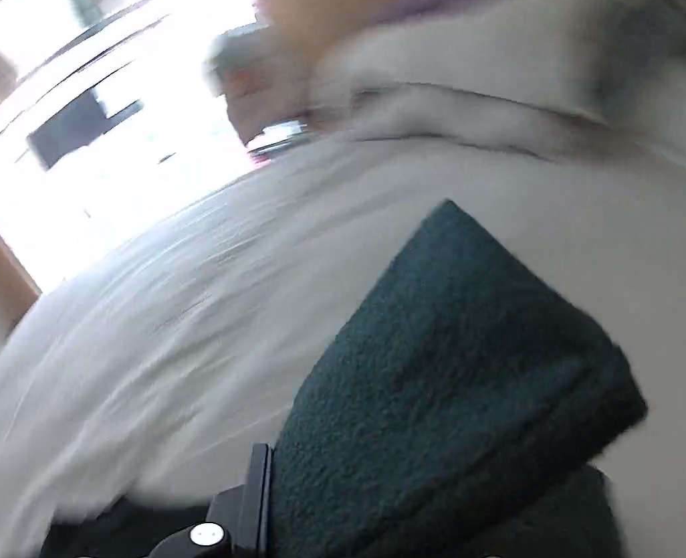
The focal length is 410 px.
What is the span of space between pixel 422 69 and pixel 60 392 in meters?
0.96

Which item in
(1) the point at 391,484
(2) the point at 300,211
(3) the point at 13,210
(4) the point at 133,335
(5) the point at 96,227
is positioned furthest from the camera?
(5) the point at 96,227

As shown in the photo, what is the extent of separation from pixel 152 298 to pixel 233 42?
5.376 ft

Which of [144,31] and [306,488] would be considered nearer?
[306,488]

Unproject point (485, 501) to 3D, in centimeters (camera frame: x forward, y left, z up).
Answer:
(4.8, -2.1, -3.0)

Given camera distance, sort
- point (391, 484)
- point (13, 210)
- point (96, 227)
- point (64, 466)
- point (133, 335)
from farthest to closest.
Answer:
point (96, 227) > point (13, 210) > point (133, 335) > point (64, 466) > point (391, 484)

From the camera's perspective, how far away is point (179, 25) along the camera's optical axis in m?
1.99

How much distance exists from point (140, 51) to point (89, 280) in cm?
186.2

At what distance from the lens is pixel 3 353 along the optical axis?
0.71m

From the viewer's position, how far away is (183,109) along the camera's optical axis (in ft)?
7.12

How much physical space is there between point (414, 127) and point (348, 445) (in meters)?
0.93

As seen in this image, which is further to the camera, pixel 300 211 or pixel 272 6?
pixel 272 6

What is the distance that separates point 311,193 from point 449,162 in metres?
0.26

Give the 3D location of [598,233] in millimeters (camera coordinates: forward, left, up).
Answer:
(360, -265, 57)

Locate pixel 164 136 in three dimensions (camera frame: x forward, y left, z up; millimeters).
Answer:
(2207, 1048, 915)

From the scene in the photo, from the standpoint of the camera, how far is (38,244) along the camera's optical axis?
1.92m

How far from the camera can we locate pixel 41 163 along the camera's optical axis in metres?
2.00

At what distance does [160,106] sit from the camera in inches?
83.91

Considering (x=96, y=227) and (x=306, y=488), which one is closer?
(x=306, y=488)

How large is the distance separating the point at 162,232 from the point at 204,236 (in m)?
0.28

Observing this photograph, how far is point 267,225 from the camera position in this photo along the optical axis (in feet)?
2.27

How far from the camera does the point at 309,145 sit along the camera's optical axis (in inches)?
48.22

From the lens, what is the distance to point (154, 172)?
7.483 ft
